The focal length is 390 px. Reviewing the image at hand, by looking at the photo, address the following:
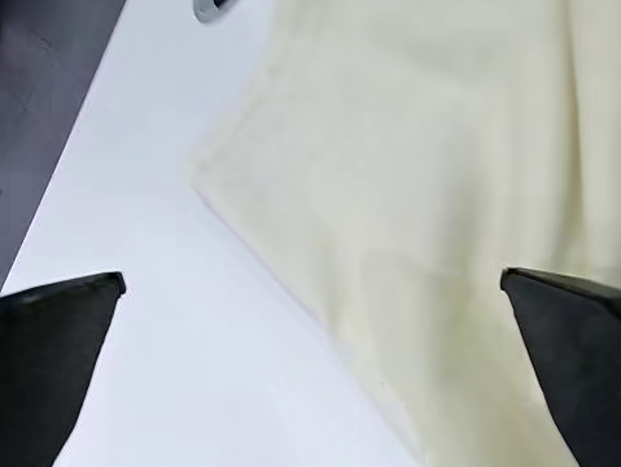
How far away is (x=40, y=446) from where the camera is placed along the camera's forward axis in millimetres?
71

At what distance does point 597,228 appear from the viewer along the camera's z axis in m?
0.107

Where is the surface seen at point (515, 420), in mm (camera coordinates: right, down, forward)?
(60, 55, 106)

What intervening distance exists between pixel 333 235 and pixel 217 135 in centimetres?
12.8

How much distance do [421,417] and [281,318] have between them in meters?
0.082

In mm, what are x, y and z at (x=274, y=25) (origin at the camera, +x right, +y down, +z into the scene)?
(-21, -124, 254)

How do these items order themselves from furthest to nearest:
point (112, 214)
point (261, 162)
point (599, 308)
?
point (112, 214) > point (261, 162) > point (599, 308)

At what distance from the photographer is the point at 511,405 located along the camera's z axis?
10.8 centimetres

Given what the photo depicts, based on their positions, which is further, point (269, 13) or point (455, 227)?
point (269, 13)

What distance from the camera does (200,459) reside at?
195 mm

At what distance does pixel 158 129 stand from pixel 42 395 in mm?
270

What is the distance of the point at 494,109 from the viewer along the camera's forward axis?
0.451 ft

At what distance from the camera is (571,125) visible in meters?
0.118

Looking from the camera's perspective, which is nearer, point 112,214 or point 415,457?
point 415,457

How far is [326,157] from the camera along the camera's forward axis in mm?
196

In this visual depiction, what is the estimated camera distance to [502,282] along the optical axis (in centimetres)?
8.9

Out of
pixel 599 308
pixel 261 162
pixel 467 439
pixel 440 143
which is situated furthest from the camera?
pixel 261 162

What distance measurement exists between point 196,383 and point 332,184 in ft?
0.430

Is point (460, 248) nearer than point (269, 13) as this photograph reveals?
Yes

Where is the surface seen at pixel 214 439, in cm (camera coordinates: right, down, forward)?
(-4.8, 10.4, 19.3)

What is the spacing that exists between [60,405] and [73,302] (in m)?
0.020

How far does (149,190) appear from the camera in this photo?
0.997 feet

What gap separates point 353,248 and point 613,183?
0.305 feet
